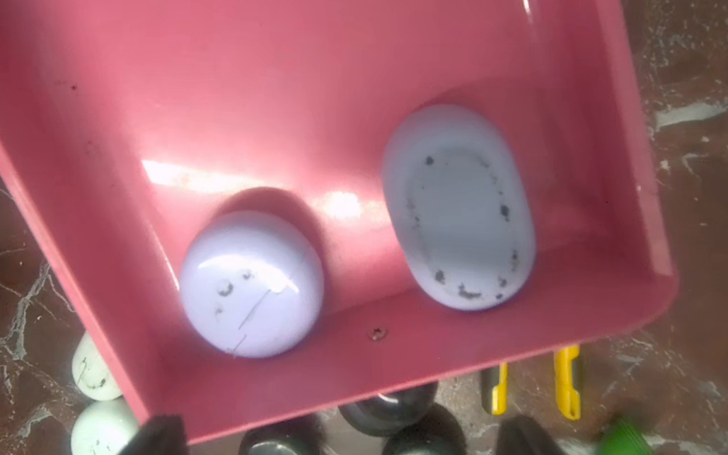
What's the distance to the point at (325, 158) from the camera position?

The camera is separated from the point at (325, 158) by 0.161 m.

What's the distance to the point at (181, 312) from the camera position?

The camera is separated from the point at (181, 312) by 0.180 m.

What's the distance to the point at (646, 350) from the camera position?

The camera is separated from the point at (646, 350) by 0.277 m.

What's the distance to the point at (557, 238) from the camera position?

The camera is separated from the point at (557, 238) by 0.164 m.

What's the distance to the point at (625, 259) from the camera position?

The camera is separated from the point at (625, 259) by 0.150 m.

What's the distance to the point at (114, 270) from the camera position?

The camera is separated from the point at (114, 270) by 0.162 m.

